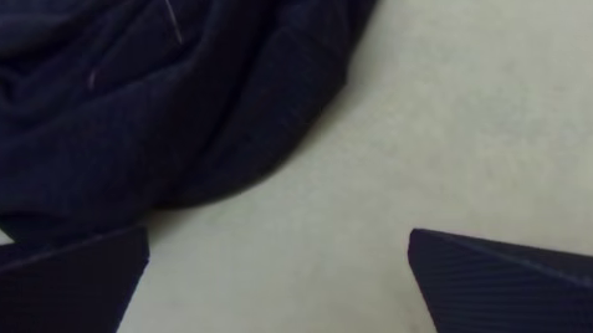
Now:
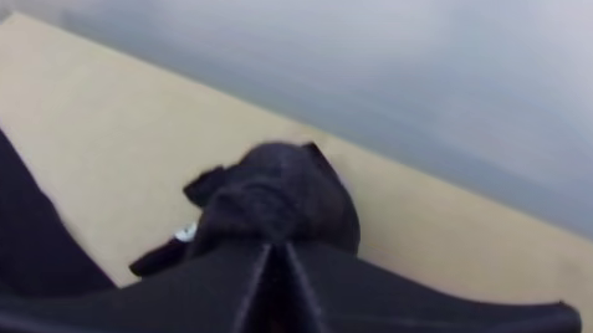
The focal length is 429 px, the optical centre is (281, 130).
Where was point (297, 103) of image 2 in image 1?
out of view
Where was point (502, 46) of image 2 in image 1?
out of view
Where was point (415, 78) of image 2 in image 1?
out of view
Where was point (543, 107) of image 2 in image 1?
out of view
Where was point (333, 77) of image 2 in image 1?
out of view
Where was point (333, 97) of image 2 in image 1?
out of view
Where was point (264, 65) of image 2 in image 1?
out of view
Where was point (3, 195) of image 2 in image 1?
out of view
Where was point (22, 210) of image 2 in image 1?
out of view
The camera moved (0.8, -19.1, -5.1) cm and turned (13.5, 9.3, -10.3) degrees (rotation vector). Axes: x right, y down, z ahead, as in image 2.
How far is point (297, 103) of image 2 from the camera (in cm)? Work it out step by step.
Same point in image 1: out of view, so can't triangulate
Estimated depth ≈ 62.6 cm
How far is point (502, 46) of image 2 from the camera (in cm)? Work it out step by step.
Same point in image 1: out of view, so can't triangulate
Estimated depth ≈ 40.1 cm
